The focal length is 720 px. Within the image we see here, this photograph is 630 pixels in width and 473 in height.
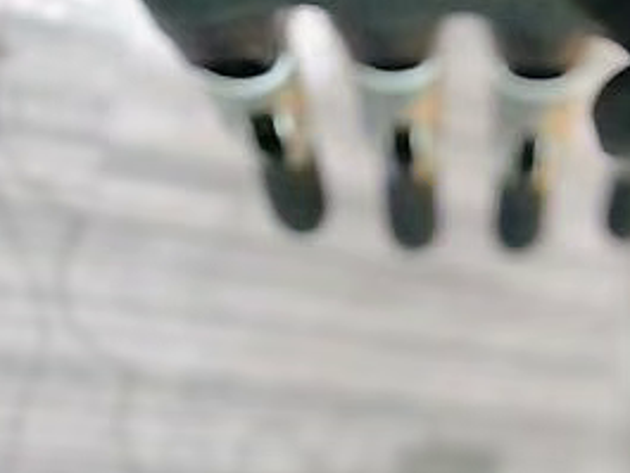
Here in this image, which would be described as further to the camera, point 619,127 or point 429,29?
point 429,29

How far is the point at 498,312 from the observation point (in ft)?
2.003

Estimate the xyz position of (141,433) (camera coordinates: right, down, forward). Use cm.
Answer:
(-12.9, 14.8, 54.6)

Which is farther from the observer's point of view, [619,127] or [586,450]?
[586,450]

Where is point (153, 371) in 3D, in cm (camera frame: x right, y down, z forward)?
(-12.3, 10.5, 56.8)

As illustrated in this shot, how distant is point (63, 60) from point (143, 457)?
344mm

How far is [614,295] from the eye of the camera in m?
0.626

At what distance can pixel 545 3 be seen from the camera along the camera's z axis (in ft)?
0.341

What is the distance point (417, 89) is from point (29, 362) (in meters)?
0.493

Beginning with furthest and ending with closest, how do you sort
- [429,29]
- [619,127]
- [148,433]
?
[148,433] > [429,29] > [619,127]

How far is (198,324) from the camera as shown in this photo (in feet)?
1.929

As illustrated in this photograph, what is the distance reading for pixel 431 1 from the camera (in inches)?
4.21

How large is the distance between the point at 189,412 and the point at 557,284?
0.334 m

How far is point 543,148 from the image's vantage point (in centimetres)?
15.7

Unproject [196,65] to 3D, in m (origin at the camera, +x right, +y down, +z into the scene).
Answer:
(-0.020, -0.028, 0.139)

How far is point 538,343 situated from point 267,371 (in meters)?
0.232

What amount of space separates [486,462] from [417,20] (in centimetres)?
50.1

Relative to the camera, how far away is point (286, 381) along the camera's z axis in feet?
1.872

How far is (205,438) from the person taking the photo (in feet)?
1.794

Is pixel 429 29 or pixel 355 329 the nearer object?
pixel 429 29

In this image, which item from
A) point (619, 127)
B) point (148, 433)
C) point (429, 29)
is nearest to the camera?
point (619, 127)

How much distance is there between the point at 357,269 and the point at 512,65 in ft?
1.611

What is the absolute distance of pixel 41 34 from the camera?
0.694m
